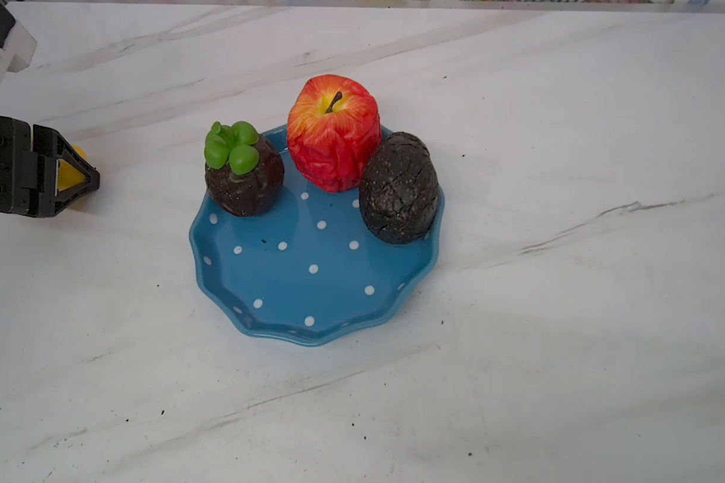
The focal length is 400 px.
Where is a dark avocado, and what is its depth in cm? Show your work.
Position in the image: (400, 178)
Opposite edges: (397, 132), (400, 244)
Size in the image = √((400 − 397)² + (244 − 132)²) = 112 px
Actual size ≈ 7.2 cm
Distance = focal length × actual size / size in the image = 400 × 7.2 / 112 = 25.7 cm
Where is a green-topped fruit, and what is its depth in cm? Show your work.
Position in the image: (242, 159)
Opposite edges: (205, 170), (283, 167)
Size in the image = √((283 − 205)² + (170 − 167)²) = 78 px
Actual size ≈ 5.8 cm
Distance = focal length × actual size / size in the image = 400 × 5.8 / 78 = 29.7 cm
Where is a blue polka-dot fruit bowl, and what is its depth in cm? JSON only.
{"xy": [301, 277], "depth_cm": 30.1}
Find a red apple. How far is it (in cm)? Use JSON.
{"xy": [333, 117], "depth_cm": 27.3}
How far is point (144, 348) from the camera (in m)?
0.31
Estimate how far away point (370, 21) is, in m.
0.43
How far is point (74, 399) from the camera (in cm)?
29.9
